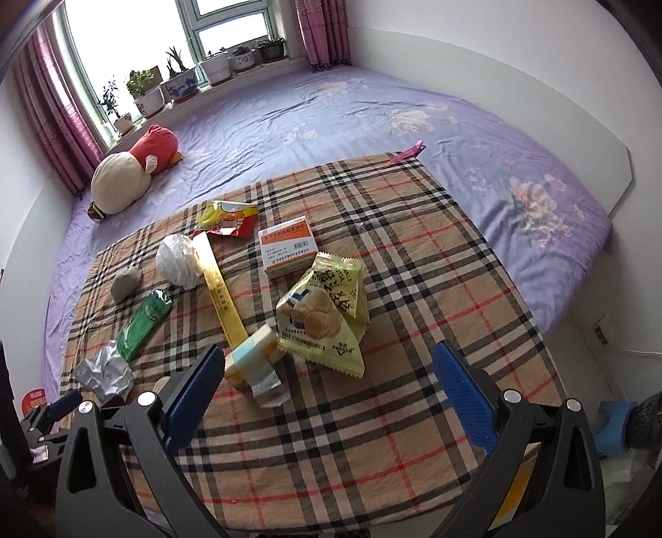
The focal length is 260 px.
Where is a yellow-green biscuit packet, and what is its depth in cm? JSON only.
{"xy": [322, 318], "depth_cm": 15.4}
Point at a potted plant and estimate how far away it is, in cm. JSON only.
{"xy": [150, 102], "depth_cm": 100.8}
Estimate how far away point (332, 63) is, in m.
1.324
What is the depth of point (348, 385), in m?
0.162
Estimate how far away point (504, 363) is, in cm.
14.7
